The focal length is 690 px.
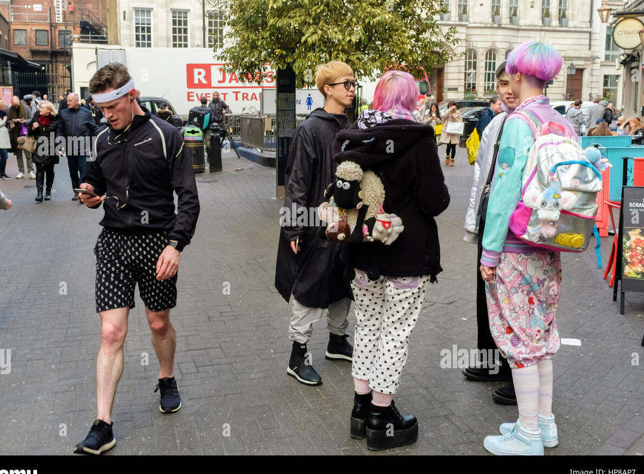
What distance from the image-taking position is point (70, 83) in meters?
58.9

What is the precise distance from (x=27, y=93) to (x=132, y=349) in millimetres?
45228

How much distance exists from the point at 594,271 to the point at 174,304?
533 centimetres

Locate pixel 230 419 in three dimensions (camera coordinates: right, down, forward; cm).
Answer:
(-54, 108, 406)

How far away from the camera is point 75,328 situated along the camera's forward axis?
5736 millimetres

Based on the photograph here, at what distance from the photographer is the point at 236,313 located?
615cm

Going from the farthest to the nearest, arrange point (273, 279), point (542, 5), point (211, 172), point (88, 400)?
1. point (542, 5)
2. point (211, 172)
3. point (273, 279)
4. point (88, 400)

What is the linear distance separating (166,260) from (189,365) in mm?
1447

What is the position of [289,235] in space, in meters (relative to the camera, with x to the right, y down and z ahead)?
(-0.21, -0.01, 4.30)

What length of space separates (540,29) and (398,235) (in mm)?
50495

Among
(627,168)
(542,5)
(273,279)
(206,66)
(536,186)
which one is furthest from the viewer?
(542,5)

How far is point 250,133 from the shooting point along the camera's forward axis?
20.2 meters

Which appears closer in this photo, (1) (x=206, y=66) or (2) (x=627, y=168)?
(2) (x=627, y=168)

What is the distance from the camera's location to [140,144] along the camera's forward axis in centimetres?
384

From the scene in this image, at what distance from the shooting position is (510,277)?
3525 mm

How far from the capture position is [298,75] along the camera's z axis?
11.3m

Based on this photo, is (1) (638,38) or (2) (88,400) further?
(1) (638,38)

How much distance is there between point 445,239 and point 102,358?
6520 millimetres

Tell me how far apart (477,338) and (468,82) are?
4541 cm

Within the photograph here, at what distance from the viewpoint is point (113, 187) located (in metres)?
3.89

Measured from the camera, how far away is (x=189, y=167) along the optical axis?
3.95 meters

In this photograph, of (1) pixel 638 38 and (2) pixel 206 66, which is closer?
(1) pixel 638 38

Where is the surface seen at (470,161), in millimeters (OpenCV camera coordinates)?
(1655, -844, 7725)
